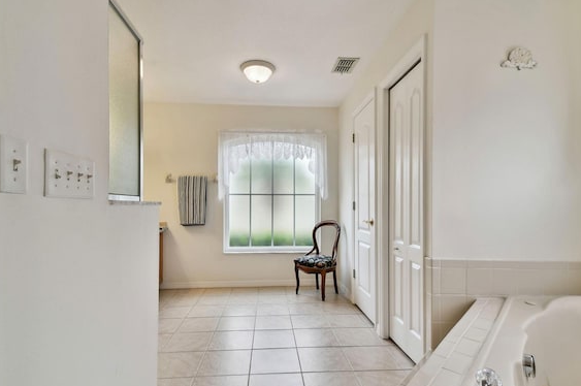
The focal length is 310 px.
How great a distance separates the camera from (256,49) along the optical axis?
2.82m

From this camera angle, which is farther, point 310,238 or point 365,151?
point 310,238

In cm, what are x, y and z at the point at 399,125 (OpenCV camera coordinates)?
(85, -52, 238)

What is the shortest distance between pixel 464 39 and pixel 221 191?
10.6 feet

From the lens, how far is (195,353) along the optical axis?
7.83ft

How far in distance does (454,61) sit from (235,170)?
10.1 feet

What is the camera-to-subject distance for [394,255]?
248 cm

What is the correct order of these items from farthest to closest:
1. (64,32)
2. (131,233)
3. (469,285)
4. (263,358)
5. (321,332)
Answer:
(321,332) > (263,358) > (469,285) > (131,233) > (64,32)

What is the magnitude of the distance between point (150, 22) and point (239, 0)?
2.51 feet

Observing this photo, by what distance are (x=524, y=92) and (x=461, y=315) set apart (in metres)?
1.35

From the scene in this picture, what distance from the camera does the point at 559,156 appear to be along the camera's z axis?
176cm

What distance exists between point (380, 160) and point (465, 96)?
964mm

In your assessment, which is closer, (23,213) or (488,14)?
(23,213)

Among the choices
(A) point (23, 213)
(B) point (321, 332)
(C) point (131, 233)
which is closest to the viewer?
(A) point (23, 213)

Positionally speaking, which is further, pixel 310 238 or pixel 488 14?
pixel 310 238

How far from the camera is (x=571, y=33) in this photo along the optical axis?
1.76 meters

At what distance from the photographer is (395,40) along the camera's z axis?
240cm

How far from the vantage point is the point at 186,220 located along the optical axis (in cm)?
417

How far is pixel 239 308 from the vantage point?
3399mm

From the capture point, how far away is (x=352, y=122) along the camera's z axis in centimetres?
364

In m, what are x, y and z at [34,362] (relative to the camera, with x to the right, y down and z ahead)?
(-0.63, 0.42, 0.79)

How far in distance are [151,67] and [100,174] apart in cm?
251

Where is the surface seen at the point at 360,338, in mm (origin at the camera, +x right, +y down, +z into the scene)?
(601, 1234, 2585)
